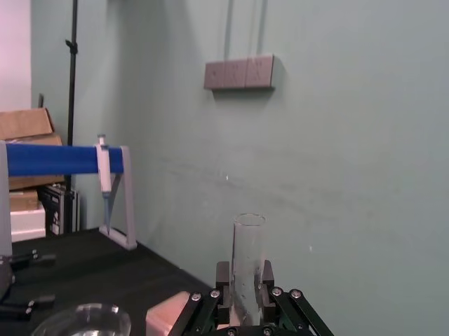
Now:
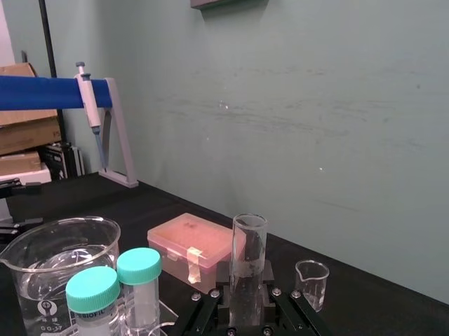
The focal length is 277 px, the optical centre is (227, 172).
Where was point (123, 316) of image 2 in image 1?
out of view
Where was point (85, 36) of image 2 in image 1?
[102, 92]
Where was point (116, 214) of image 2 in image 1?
[116, 279]
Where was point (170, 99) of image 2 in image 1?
[175, 161]
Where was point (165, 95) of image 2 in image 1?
[171, 157]
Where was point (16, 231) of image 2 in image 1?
[30, 309]
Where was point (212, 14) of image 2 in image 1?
[222, 96]
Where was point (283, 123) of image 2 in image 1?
[278, 200]
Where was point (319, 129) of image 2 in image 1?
[310, 210]
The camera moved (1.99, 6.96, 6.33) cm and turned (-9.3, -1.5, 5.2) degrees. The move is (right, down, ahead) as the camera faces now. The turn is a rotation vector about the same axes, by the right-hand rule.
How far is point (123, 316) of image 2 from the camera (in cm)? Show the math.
Match in image 1: out of view, so can't triangulate
Depth ≈ 21.7 cm
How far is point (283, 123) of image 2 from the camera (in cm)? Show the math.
Match in image 1: (278, 200)
Lens distortion: small
Corrected for the turn = (278, 200) rotated by (9.3, 1.5, -5.2) degrees = (286, 150)
Shift in y = 150 - 123 = 27 px
Pixels from centre = 150 - 172 = -22 px
Depth = (focal length · move down - pixels from centre · move ahead) / shift = (277 · 6.96 - (-22) · 6.33) / 27 = (1927.92 - (-139.26)) / 27 = 2067.18 / 27 = 76.6 cm
